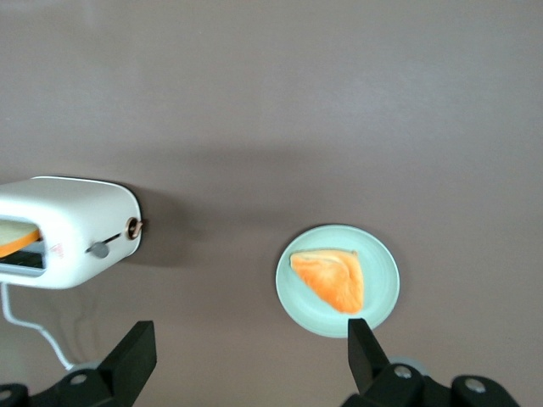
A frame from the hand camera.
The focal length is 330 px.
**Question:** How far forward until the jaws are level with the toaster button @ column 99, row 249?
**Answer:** 28.3 cm

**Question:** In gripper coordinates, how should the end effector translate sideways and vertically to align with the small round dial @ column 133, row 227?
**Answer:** 22.8 cm to the left, 3.5 cm down

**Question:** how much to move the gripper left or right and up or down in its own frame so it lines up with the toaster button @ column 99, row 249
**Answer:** 23.1 cm to the left, 4.5 cm down

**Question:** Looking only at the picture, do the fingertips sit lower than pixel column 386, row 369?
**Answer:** no

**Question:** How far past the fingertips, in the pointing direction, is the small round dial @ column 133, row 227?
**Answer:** 38.6 cm

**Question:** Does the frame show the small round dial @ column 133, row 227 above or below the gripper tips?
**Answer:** above

